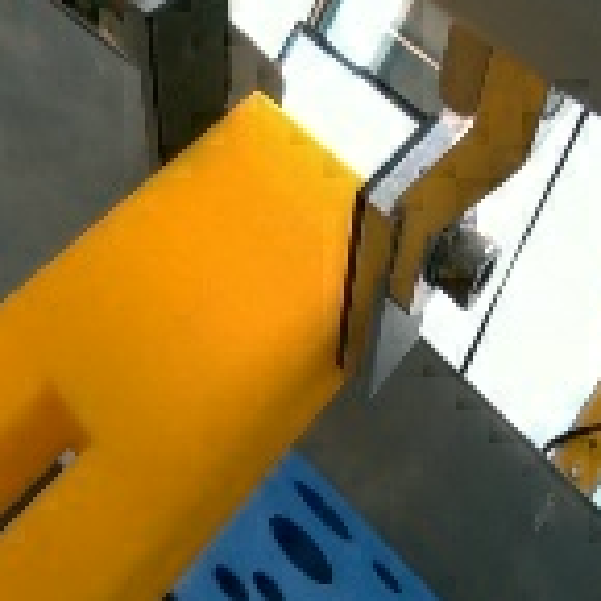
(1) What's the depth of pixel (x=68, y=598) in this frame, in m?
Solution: 0.092 meters.
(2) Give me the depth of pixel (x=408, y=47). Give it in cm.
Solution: 448.2 centimeters.
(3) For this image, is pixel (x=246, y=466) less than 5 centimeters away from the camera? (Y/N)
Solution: N.
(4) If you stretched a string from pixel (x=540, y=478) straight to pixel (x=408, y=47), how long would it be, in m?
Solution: 4.224 meters.
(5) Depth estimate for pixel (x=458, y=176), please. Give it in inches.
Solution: 4.2 inches.
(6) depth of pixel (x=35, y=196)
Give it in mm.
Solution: 459 millimeters.
